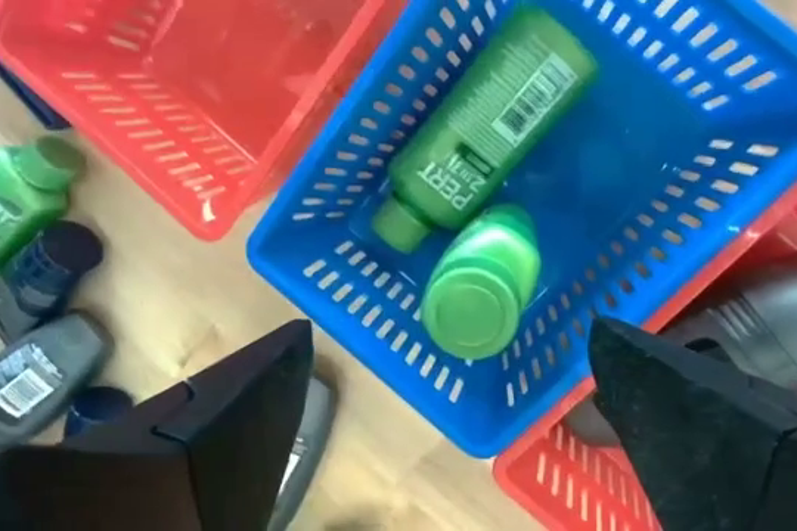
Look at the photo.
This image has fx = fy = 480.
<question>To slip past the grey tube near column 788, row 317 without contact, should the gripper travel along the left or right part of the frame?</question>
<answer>left</answer>
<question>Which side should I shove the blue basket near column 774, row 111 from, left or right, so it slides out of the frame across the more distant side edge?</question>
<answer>right</answer>
